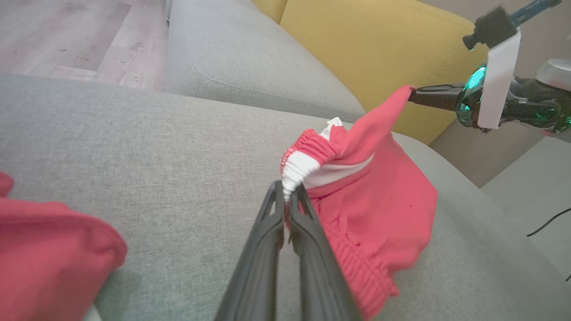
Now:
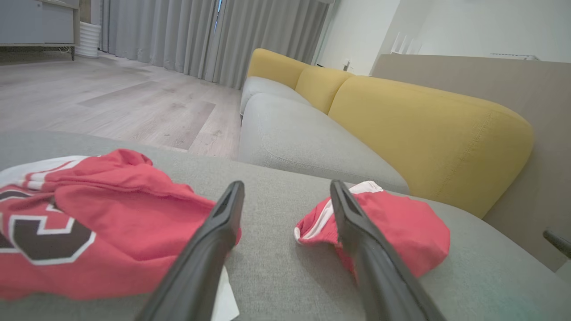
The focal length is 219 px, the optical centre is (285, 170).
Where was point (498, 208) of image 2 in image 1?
[444, 136]
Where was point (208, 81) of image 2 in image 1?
out of view
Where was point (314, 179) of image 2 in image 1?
[263, 113]
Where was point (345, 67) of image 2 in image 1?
out of view
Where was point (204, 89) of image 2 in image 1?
out of view
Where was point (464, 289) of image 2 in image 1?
[433, 244]
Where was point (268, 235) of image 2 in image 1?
[190, 224]
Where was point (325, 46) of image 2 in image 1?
out of view
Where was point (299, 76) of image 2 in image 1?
out of view
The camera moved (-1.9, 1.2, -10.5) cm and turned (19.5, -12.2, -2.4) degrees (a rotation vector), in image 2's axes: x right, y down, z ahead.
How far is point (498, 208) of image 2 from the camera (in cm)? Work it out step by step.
Same point in image 1: (444, 136)
Lens distortion: too large to triangulate
Depth ≈ 77.5 cm
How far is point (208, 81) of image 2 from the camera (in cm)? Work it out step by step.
Same point in image 1: out of view, so can't triangulate
Depth ≈ 316.8 cm
